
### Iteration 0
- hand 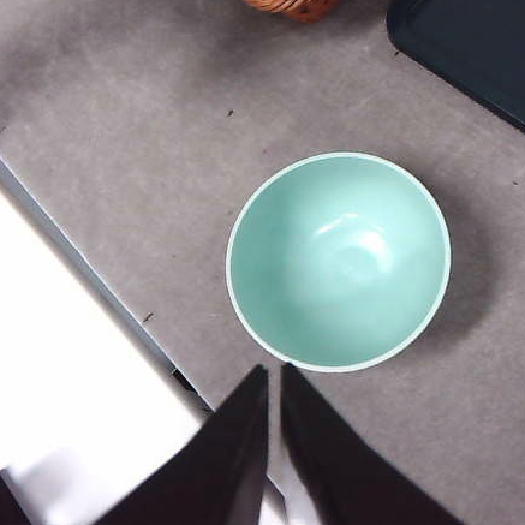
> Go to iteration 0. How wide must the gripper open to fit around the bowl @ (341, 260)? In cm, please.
12.2 cm

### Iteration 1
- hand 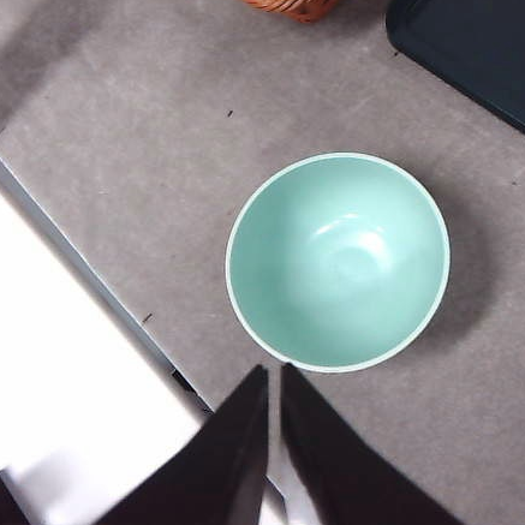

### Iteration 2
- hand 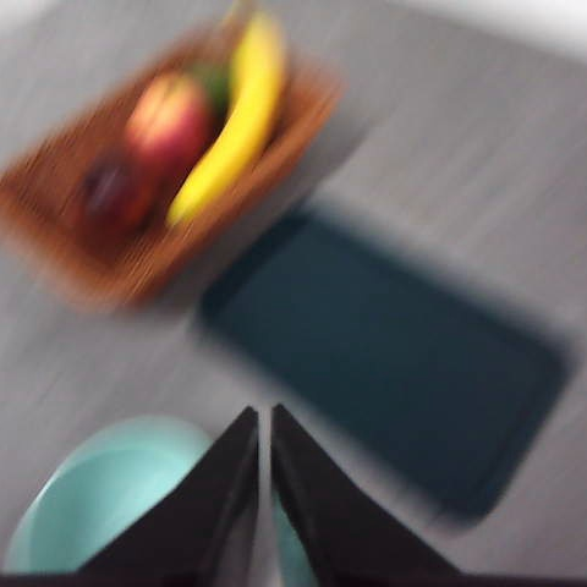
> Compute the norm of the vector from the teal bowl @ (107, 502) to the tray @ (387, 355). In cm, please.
22.6 cm
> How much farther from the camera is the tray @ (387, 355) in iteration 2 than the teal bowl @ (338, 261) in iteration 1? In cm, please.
8.7 cm
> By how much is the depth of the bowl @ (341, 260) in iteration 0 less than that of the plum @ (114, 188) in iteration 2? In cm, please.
13.3 cm
